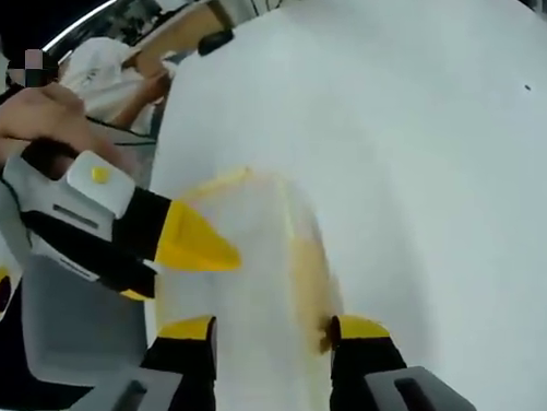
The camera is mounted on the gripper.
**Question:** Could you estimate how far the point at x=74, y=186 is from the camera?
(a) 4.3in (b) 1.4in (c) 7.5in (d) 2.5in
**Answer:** (d)

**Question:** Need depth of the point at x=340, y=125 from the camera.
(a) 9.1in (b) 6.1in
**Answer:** (a)

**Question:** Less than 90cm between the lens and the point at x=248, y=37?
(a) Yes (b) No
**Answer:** (a)

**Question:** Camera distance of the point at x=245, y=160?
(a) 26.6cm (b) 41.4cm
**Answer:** (a)

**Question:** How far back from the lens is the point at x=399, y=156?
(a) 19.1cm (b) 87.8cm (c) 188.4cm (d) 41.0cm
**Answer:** (a)

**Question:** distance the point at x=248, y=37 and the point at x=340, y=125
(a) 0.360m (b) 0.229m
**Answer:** (a)

